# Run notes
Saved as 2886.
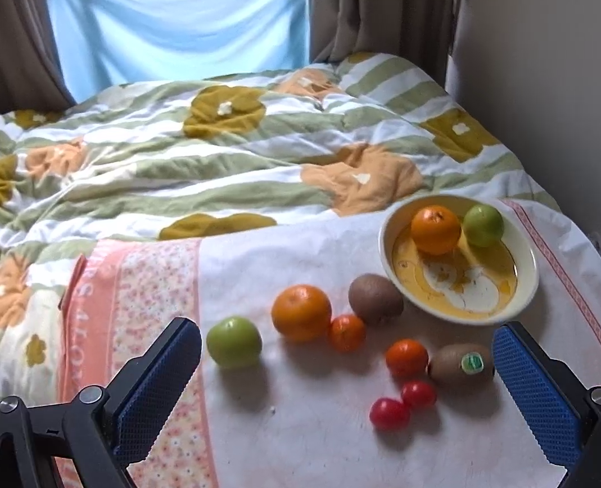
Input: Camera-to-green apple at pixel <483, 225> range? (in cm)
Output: 37.1 cm
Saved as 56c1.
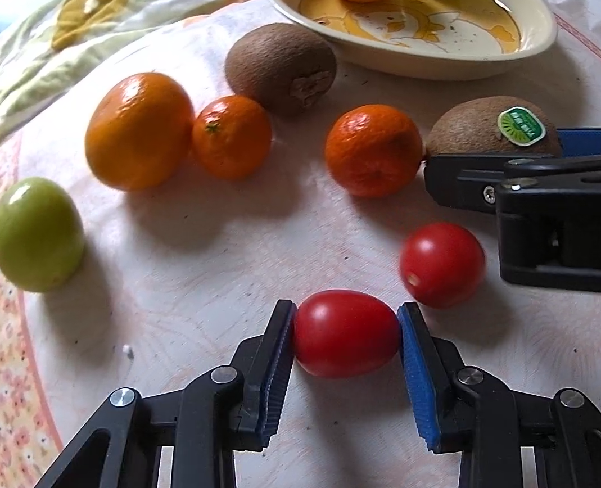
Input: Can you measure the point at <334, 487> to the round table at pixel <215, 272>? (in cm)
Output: 9.7 cm
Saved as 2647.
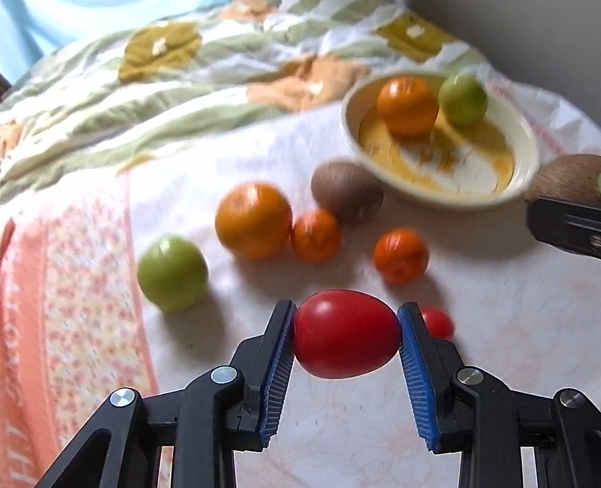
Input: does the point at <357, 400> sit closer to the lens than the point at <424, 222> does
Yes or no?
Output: yes
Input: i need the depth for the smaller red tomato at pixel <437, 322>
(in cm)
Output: 20.3 cm
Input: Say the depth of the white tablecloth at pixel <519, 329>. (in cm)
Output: 21.6 cm
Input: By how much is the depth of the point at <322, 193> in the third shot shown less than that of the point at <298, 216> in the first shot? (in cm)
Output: 45.1 cm
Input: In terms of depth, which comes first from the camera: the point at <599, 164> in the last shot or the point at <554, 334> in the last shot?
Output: the point at <599, 164> in the last shot
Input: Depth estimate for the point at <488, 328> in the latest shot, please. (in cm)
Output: 22.0 cm
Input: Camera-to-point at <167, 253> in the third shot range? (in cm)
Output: 22.3 cm
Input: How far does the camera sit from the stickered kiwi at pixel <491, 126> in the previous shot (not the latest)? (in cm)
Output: 11.2 cm
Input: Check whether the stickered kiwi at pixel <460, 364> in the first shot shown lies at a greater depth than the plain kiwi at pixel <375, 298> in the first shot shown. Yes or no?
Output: no
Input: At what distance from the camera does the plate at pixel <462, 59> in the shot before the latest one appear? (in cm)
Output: 12.9 cm
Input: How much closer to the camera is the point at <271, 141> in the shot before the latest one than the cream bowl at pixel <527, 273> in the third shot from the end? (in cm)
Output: 19.7 cm
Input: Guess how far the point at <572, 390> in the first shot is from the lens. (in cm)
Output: 6.0 cm
